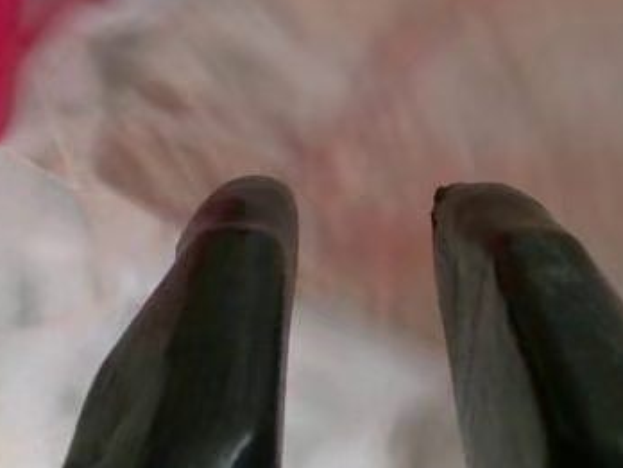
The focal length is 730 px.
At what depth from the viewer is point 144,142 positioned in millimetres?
582

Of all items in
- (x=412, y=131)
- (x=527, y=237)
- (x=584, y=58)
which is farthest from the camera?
(x=412, y=131)

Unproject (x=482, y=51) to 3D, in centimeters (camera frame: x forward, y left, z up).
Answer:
(42.6, -10.2, 11.0)

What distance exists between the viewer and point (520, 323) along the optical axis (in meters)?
0.065

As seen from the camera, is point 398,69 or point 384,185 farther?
point 384,185

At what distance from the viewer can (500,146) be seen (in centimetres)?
48.3

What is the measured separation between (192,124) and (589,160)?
0.936 feet

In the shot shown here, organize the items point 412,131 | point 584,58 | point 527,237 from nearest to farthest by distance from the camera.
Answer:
point 527,237 → point 584,58 → point 412,131

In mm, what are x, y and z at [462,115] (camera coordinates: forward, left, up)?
(470, -99, 78)

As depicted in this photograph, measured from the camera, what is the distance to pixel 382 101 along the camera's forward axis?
0.478 m

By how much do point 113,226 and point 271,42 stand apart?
51.3 cm

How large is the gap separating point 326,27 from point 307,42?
0.063 feet

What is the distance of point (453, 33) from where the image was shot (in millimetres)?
420

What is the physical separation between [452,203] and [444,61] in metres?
0.367

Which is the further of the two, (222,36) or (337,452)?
(337,452)

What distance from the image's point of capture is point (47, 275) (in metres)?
0.849

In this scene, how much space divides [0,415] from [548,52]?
2.152 ft

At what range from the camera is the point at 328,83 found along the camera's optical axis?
479 mm

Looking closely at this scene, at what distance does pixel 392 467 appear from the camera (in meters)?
0.981

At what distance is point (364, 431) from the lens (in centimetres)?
97.9

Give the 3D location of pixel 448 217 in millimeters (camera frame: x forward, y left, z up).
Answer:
(91, -17, 2)

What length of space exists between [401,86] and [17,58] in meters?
0.558

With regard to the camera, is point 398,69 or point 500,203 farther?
point 398,69
